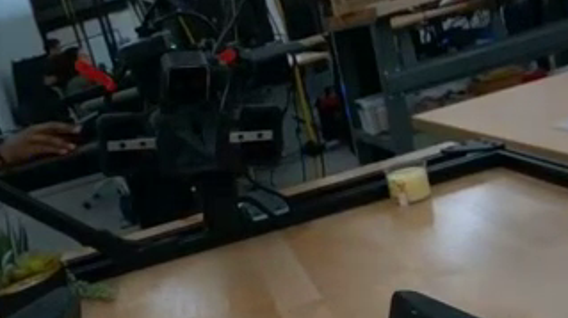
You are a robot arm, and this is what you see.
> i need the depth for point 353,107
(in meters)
Approximately 2.944 m.
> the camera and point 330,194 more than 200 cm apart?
Nope.
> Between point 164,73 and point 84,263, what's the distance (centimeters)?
Approximately 30.9 cm.
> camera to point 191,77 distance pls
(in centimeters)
Roughly 59.1 cm.
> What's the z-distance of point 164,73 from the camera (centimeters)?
I'd estimate 57.4 cm.
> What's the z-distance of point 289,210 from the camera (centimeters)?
Approximately 76.0 cm.
